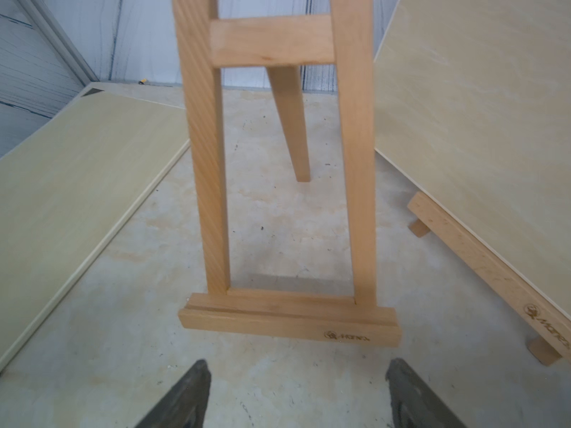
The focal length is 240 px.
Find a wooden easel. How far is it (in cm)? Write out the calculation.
Pixel: (207, 185)
Endpoints: (194, 175), (374, 171)
Size in the image = sqrt((374 - 194)**2 + (175 - 171)**2) = 180 px
Real size ~ 12.0 cm
Distance from the camera = focal length * real size / size in the image = 240 * 12.0 / 180 = 16.0 cm
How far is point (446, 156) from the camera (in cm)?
23.6
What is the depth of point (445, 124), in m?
0.23
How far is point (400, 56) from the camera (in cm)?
24.3
